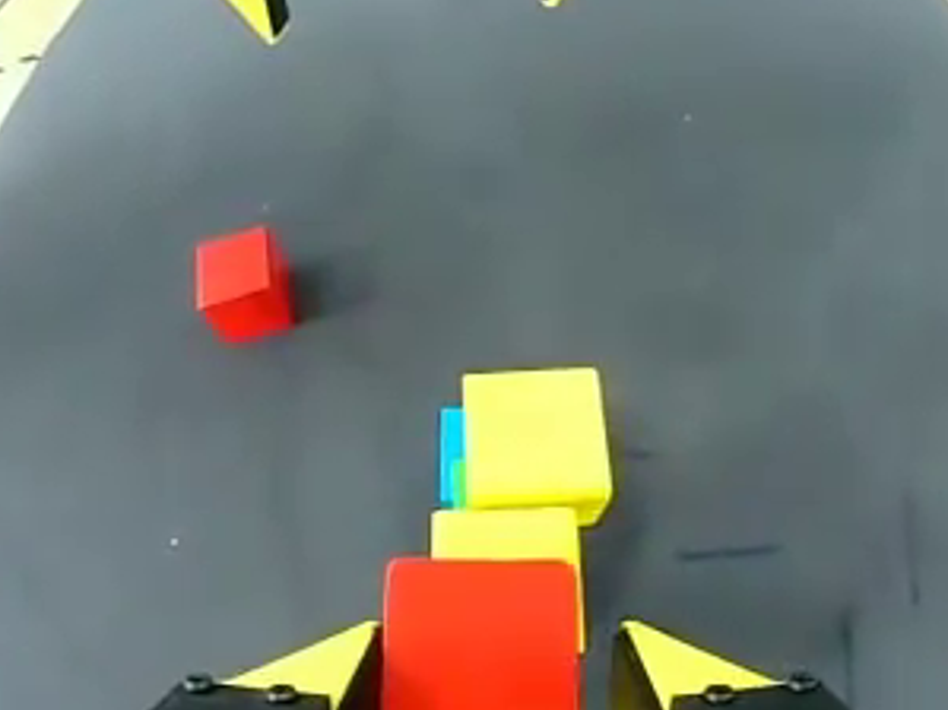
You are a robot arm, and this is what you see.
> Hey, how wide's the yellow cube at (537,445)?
0.029 meters.
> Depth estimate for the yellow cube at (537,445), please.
0.139 meters.
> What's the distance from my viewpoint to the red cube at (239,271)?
0.230 meters.
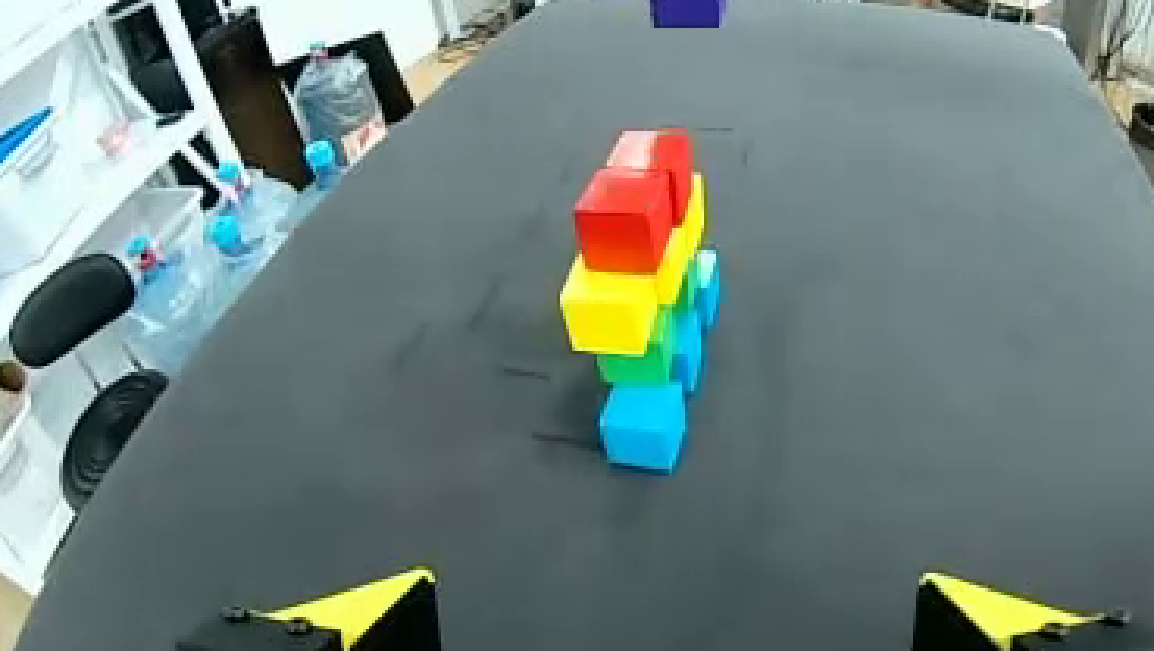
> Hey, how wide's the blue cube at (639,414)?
0.037 meters.
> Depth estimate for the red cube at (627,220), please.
0.241 meters.
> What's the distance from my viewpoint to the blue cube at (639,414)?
0.284 meters.
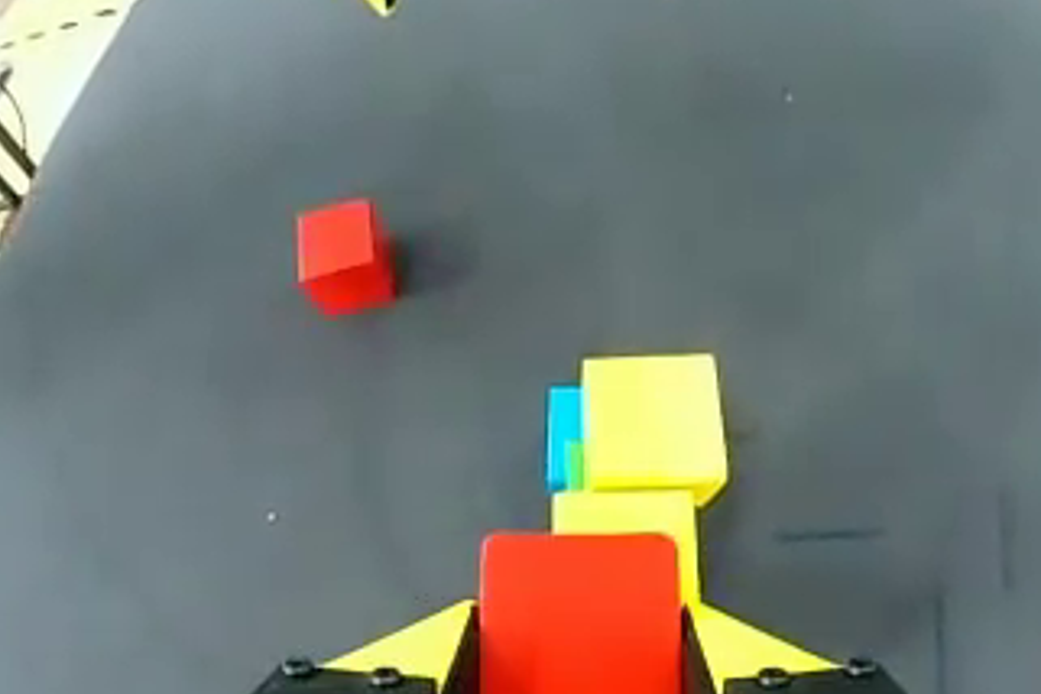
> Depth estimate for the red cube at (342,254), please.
0.234 meters.
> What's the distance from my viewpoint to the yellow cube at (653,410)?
0.148 meters.
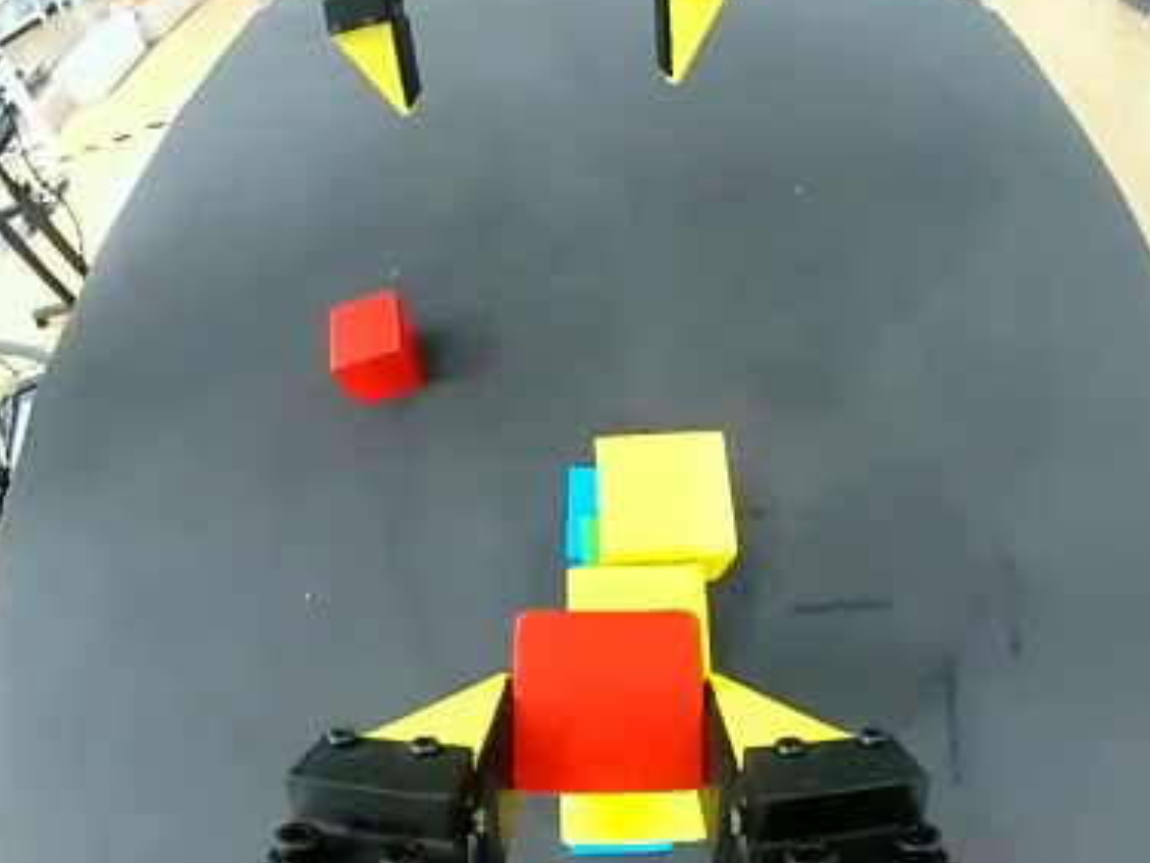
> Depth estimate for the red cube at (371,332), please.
0.232 meters.
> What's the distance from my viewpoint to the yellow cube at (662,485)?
0.143 meters.
